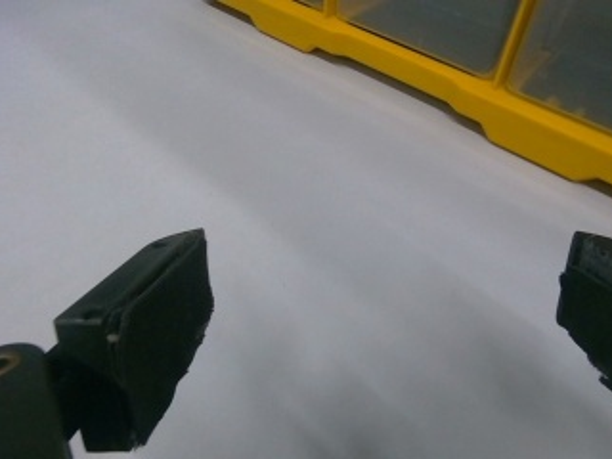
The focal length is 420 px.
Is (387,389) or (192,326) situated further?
(387,389)

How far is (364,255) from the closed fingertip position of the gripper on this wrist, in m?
0.065

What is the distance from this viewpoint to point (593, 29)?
169 mm

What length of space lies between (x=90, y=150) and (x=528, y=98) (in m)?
0.227

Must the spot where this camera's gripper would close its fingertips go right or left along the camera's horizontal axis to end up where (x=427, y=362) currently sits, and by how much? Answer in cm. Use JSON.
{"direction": "right", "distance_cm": 2.5}

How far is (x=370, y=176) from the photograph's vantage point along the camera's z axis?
207mm

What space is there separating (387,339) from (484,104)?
0.140 m

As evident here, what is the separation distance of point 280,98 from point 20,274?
15.8 centimetres

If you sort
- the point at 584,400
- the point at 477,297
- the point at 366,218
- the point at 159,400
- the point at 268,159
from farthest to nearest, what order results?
1. the point at 268,159
2. the point at 366,218
3. the point at 477,297
4. the point at 584,400
5. the point at 159,400

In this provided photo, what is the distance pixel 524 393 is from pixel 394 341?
0.155 ft

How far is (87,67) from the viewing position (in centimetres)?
27.6

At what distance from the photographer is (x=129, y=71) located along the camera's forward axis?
0.273m

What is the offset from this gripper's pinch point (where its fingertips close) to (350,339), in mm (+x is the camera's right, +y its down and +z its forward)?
(-2, 34, 40)

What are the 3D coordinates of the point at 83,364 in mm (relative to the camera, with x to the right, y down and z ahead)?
(-33, 20, 65)

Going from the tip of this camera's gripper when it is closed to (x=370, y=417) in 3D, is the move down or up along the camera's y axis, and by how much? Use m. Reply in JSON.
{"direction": "down", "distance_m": 0.055}

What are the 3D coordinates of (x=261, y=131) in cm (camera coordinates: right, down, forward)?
(-2.4, -5.4, 23.2)

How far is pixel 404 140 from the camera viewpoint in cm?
22.6

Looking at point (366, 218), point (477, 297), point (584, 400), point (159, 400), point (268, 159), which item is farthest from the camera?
point (268, 159)

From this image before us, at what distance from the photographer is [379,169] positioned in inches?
8.29

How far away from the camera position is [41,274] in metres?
0.173

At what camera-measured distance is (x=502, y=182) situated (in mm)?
203

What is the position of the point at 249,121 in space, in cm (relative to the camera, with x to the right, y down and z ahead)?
(-3.1, -6.1, 23.8)

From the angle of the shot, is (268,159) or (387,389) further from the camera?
(268,159)

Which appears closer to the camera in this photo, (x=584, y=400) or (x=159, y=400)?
(x=159, y=400)

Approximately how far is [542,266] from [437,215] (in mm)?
50

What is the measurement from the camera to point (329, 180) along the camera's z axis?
20.6cm

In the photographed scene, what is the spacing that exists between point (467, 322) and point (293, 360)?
0.220 feet
